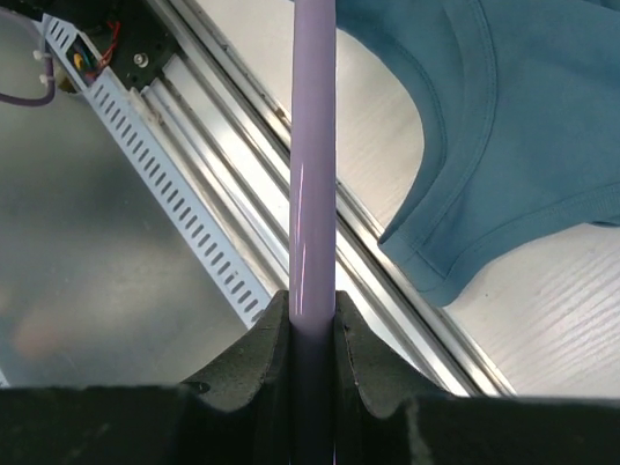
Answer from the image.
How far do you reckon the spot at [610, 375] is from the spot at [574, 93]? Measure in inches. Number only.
7.5
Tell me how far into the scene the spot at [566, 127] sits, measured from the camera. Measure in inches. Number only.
10.4
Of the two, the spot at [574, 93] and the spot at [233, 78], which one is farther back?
spot at [233, 78]
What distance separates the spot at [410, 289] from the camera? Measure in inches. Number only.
14.0
